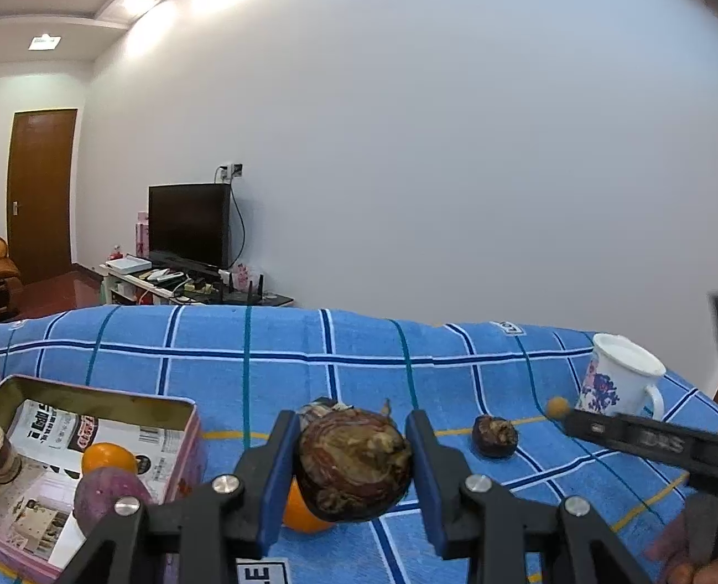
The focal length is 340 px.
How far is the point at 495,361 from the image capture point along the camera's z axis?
1.142ft

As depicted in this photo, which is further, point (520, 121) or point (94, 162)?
point (94, 162)

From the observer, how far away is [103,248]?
100.35 inches

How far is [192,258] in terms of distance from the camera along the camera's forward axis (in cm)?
172.5

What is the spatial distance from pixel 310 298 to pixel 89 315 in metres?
1.31

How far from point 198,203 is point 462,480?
1.87 meters

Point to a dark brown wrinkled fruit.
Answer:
(354,472)

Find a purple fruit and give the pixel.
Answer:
(105,499)

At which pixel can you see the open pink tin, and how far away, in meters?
(185, 450), 0.167 meters

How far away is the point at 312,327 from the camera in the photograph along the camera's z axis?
33.0cm

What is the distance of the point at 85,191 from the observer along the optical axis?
264.9 cm

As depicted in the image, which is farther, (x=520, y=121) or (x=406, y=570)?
(x=520, y=121)

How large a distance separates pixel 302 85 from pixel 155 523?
1.73 meters

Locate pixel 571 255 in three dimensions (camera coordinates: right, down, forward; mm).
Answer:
(773, -156, 1064)

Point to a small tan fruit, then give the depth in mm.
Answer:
(557, 407), 311 mm

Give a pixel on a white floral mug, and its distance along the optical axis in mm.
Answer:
[619,380], 258 mm

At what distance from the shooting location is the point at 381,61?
1224 mm

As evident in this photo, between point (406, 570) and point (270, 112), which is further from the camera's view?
point (270, 112)

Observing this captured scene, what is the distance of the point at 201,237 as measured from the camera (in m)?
1.67

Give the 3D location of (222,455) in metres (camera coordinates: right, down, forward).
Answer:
(-0.103, 0.119, 0.216)

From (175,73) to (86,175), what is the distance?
183.6cm

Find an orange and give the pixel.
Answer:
(301, 512)

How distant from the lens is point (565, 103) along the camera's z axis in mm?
953
